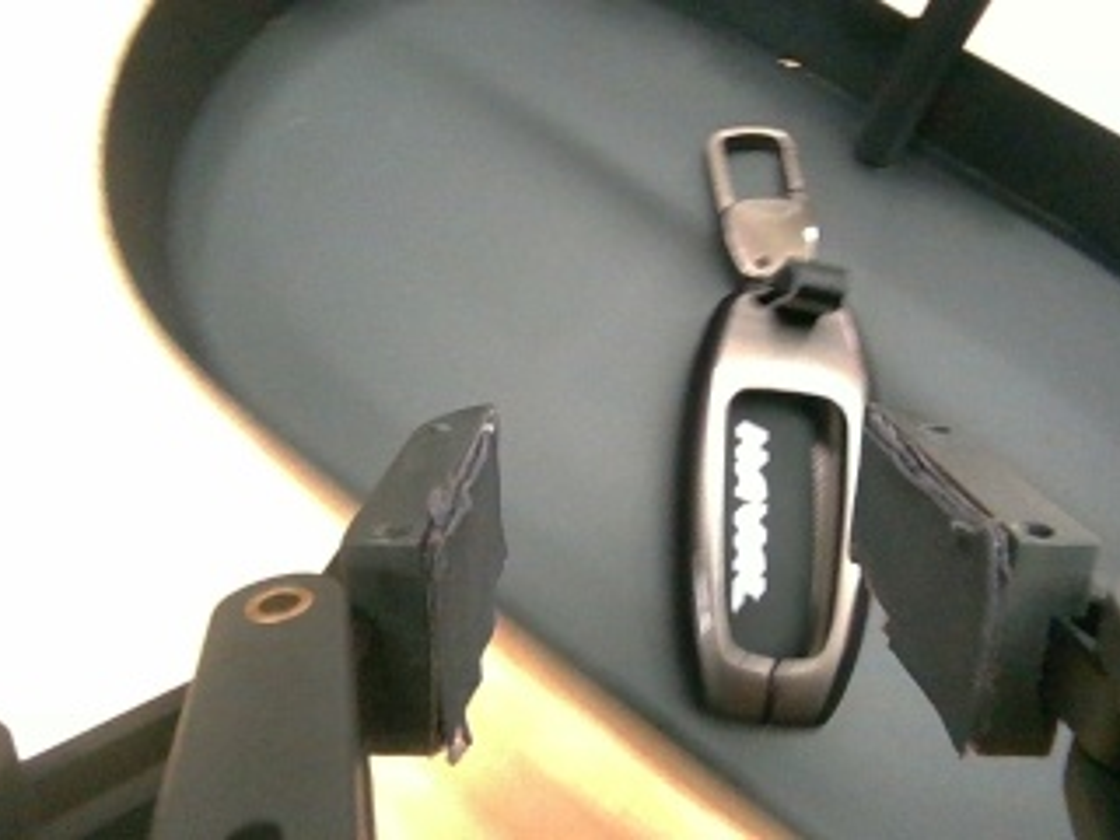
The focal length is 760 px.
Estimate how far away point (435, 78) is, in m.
0.197
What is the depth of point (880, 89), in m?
0.174
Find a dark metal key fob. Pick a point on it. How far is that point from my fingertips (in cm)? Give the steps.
Where the fingertips would meet: at (674, 463), depth ≈ 11.2 cm
Dark metal key fob: at (782, 379), depth ≈ 15.8 cm
Ahead = object depth − fingertip depth = 15.8 − 11.2 = 4.6 cm
Right of the fingertips ≈ 2.6 cm
Down from the fingertips ≈ -1.5 cm
Straight-line distance = √(ahead² + right² + down²) = √(4.6² + 2.6² + (-1.5)²) = 5.5 cm
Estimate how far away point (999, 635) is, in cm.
7.0
